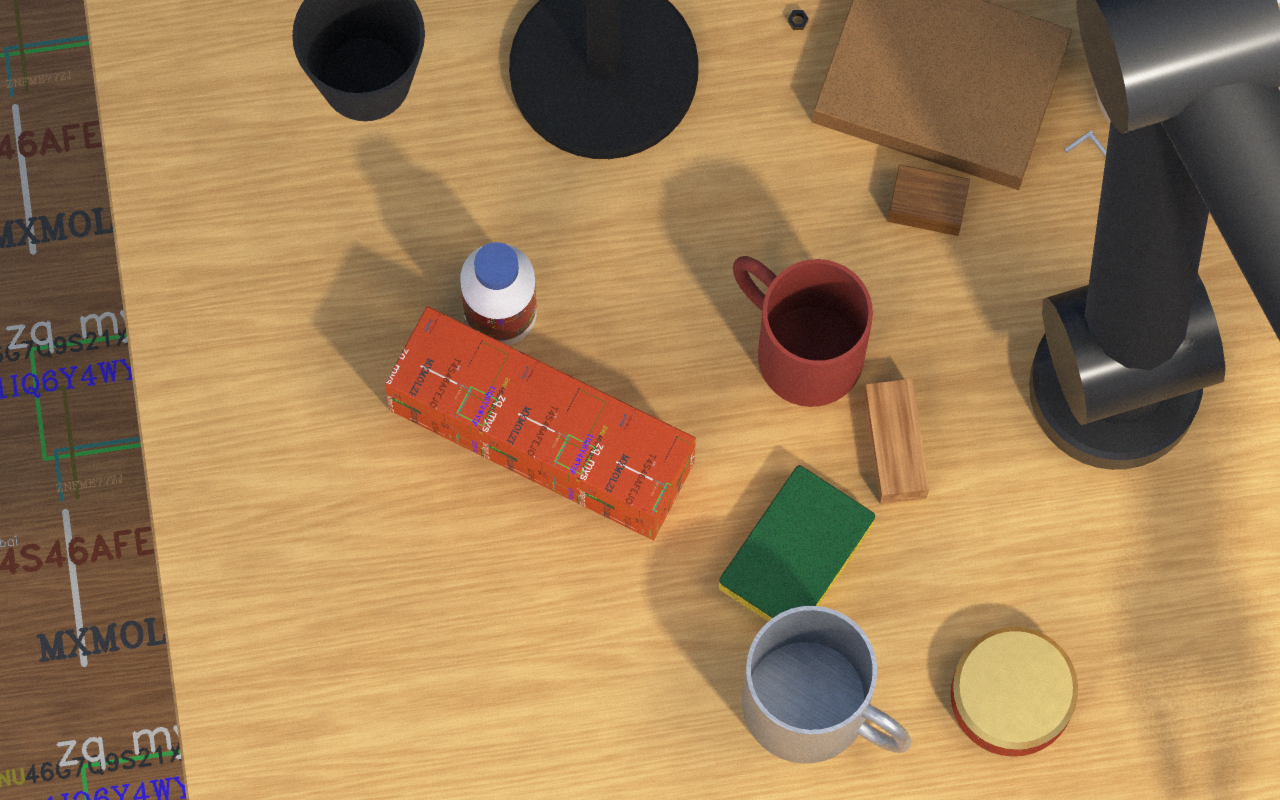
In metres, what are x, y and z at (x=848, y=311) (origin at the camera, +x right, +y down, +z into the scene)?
(0.145, -0.062, 3.171)

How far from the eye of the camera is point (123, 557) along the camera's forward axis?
3985mm

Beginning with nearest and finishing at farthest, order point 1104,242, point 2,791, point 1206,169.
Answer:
point 1206,169 → point 1104,242 → point 2,791

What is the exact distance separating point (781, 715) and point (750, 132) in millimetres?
422

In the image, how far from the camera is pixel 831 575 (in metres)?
3.13

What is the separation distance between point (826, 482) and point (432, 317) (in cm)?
29.4

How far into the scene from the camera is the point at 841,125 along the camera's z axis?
3222 mm

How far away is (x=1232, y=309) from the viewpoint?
320.4 cm

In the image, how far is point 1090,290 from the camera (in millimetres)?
2981

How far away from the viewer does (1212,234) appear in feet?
10.56

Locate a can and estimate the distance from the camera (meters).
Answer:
(1014, 691), 3.097 meters

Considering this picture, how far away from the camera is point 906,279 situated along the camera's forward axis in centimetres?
320.9

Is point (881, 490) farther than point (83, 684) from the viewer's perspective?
No

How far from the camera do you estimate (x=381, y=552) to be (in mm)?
3156

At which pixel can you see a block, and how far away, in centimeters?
(896, 441), 315.1 centimeters

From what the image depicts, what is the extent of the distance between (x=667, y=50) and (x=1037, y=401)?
1.202 feet

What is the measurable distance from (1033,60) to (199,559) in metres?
0.68

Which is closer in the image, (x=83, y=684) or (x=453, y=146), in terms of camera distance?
(x=453, y=146)

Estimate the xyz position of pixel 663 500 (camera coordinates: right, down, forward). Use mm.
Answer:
(16, 68, 3093)
